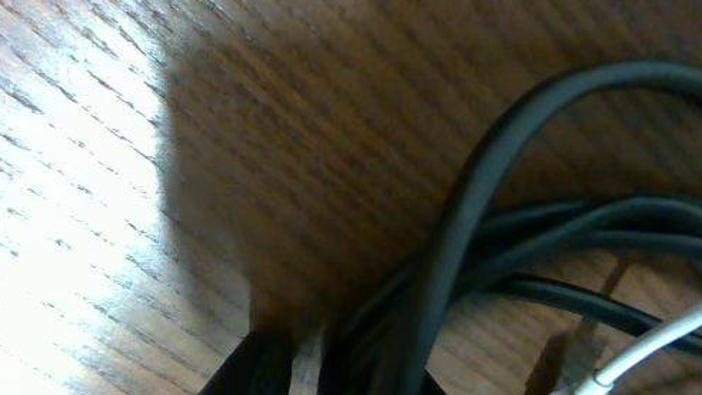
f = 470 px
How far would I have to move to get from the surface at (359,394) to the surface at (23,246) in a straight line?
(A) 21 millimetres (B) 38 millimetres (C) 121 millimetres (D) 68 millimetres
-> (D) 68 millimetres
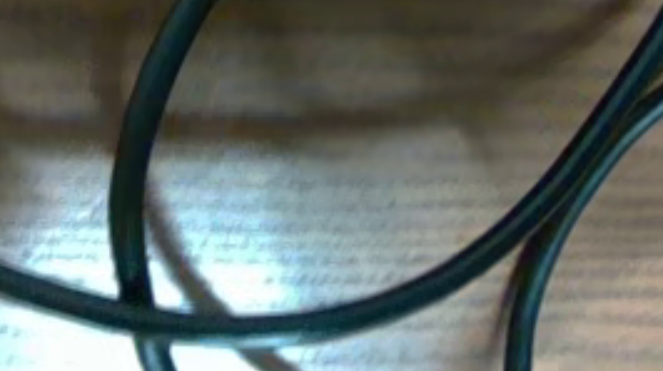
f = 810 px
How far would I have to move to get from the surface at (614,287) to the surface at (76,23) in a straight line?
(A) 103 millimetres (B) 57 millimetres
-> (A) 103 millimetres
